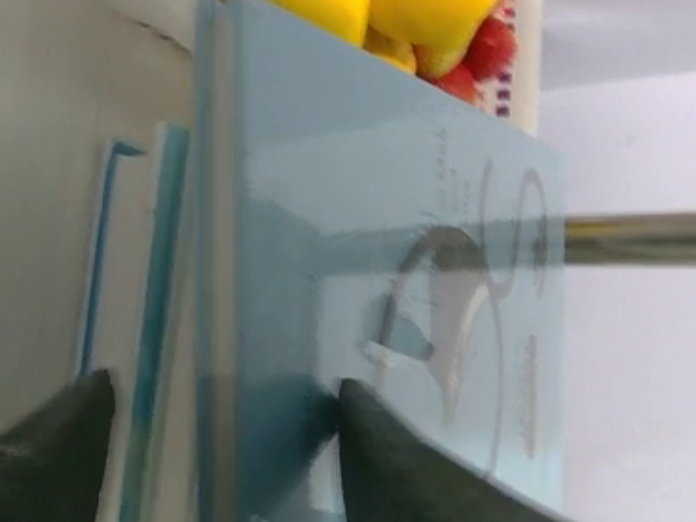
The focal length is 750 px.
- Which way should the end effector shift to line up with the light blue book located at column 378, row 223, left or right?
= right
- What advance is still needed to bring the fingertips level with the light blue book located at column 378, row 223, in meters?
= 0.037
